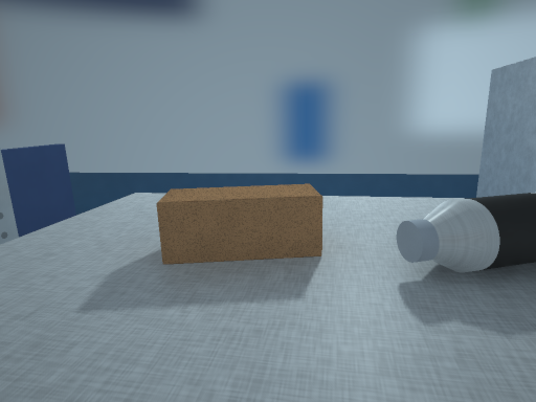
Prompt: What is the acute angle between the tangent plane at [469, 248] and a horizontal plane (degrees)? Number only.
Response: 89

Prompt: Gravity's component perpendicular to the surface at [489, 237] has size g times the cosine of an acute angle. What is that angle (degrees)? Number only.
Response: 74

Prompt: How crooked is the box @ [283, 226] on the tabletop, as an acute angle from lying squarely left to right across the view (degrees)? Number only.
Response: 4

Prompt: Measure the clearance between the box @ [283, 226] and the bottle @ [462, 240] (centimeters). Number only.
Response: 5.8

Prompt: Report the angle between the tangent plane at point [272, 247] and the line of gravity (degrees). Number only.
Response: 0

